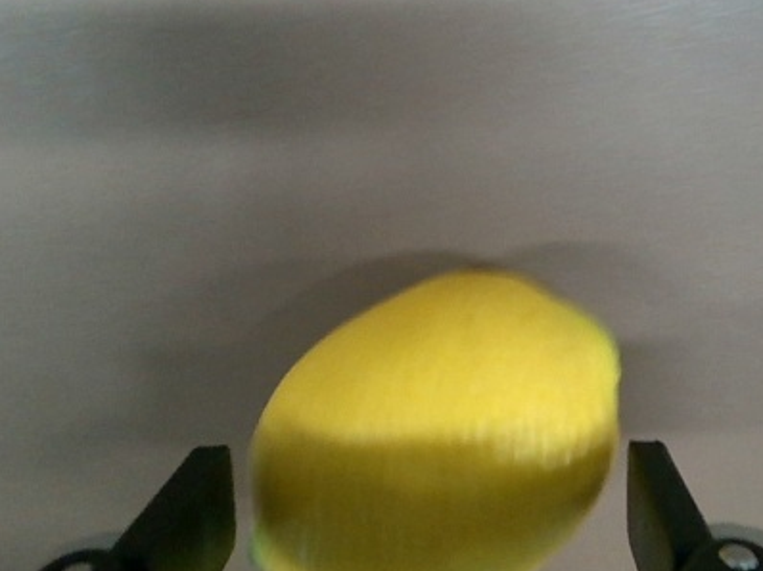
jaw tip to the lemon at <434, 472> distance:
1.0 in
